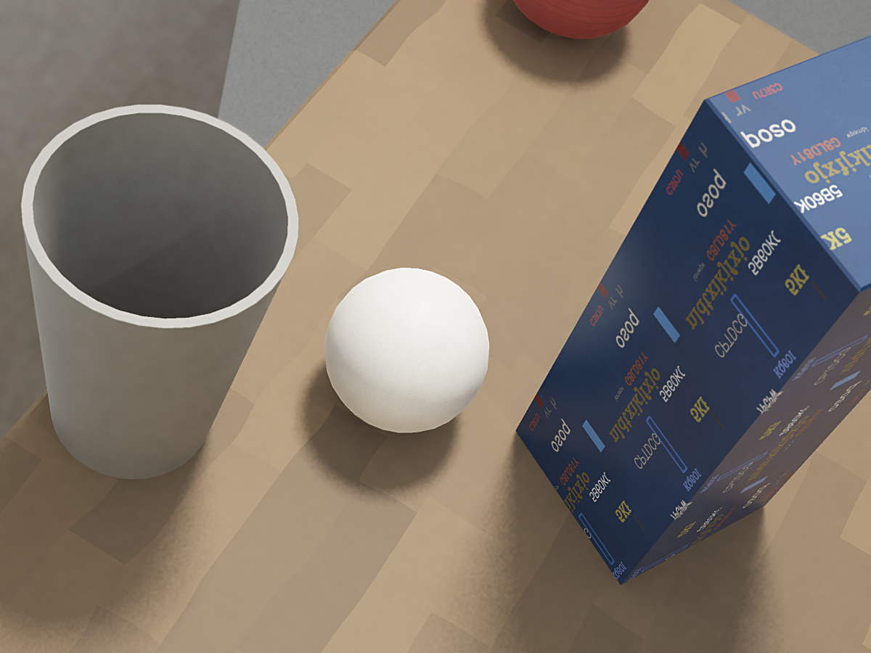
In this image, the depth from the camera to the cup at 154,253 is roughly 0.526 meters.
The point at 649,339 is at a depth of 0.491 meters.
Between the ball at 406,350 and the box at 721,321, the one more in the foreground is the box.
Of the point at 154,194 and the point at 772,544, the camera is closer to the point at 154,194.
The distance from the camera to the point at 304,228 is 0.610 meters.
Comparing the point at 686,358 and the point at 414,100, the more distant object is the point at 414,100.
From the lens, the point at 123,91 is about 0.832 meters away.
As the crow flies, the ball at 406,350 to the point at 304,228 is 0.101 meters.
